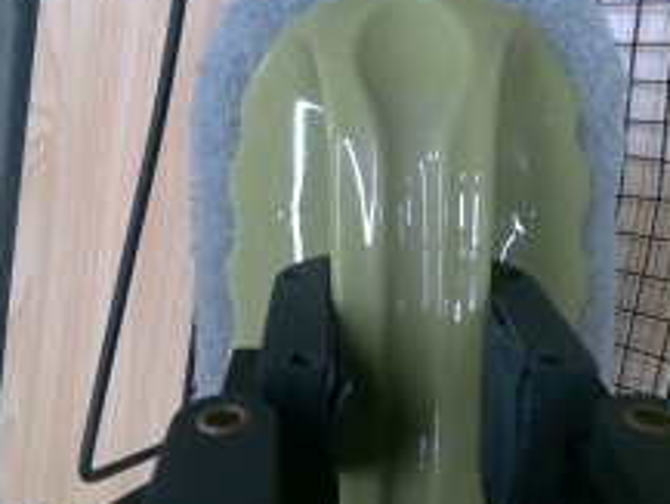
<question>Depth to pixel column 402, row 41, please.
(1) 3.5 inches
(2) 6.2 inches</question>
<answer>1</answer>
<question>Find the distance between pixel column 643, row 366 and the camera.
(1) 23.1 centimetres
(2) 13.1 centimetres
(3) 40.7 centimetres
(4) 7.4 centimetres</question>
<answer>1</answer>
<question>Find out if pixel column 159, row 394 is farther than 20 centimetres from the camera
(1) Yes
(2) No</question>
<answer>1</answer>
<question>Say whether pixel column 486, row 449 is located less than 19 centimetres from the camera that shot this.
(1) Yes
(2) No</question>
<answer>1</answer>
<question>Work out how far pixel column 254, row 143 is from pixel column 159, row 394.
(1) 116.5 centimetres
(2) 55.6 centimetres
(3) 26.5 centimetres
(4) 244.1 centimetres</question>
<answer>3</answer>
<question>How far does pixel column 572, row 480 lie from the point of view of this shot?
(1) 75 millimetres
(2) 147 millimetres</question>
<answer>1</answer>
